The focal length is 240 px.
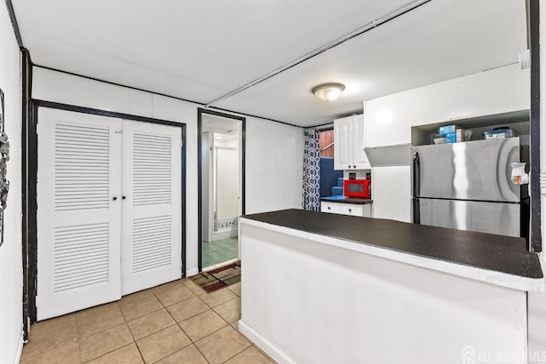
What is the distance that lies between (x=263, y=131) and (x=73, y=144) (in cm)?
263

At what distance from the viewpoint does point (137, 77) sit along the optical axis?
2534mm

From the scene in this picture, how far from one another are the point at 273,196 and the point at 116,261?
8.43ft

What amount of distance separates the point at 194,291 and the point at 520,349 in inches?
110

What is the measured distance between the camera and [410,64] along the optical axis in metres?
2.23

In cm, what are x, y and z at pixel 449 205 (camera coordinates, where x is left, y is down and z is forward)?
(-178, 24, 243)

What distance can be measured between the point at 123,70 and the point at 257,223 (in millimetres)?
2033

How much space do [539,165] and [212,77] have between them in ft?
8.33

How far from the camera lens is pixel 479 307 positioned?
0.93m

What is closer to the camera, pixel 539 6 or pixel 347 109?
pixel 539 6

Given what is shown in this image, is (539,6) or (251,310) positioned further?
(251,310)

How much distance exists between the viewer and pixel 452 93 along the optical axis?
258 centimetres

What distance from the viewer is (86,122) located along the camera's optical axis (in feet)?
8.13

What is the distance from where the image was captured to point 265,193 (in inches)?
168

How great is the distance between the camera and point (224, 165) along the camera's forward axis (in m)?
5.09

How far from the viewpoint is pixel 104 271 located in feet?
8.42

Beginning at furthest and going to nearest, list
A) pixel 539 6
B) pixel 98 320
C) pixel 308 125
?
1. pixel 308 125
2. pixel 98 320
3. pixel 539 6

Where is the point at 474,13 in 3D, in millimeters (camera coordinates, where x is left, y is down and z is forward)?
(-1286, -1073, 1542)

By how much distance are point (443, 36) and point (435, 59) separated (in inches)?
15.4

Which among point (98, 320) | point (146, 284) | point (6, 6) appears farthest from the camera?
point (146, 284)

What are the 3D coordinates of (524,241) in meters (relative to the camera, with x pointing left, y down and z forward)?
(-1.25, 0.30, 1.19)

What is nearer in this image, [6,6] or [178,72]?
[6,6]

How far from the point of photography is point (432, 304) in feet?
3.45
